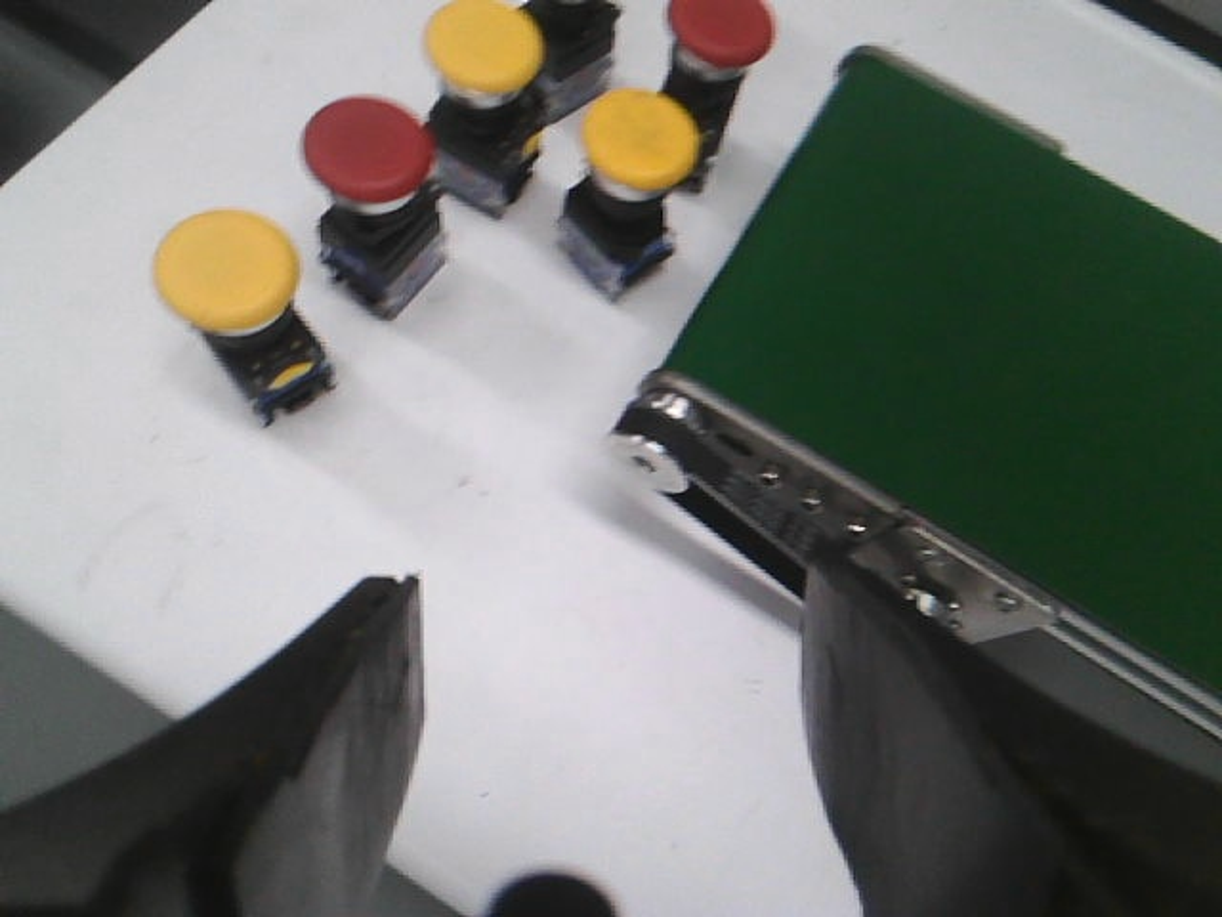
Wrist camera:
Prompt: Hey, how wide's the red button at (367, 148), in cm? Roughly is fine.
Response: About 4 cm.

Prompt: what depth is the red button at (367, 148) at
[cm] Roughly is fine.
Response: About 28 cm.

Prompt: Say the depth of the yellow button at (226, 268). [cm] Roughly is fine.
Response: About 26 cm.

